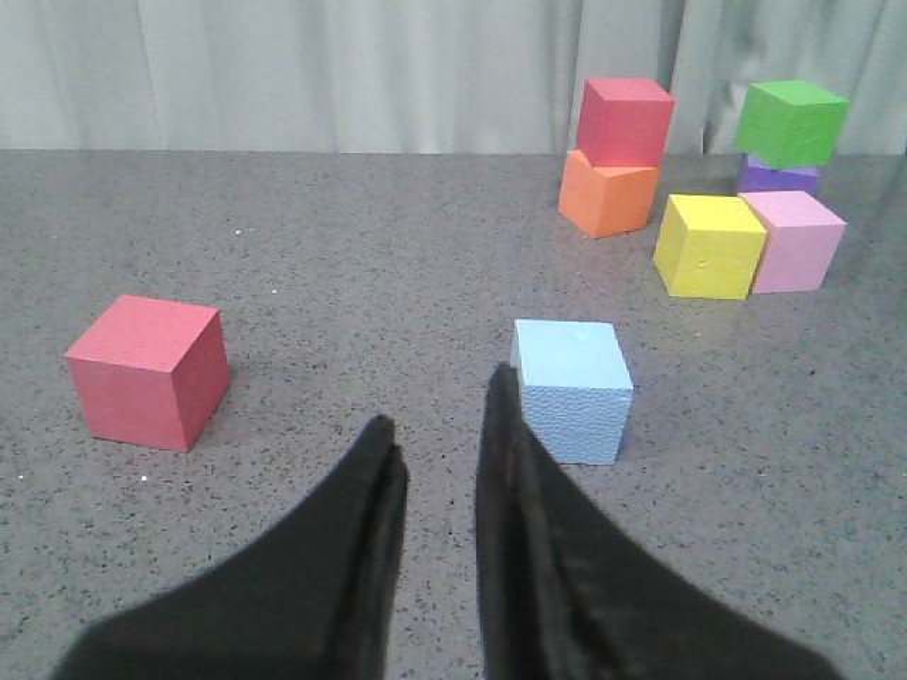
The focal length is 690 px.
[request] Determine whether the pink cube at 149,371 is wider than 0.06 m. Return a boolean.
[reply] true
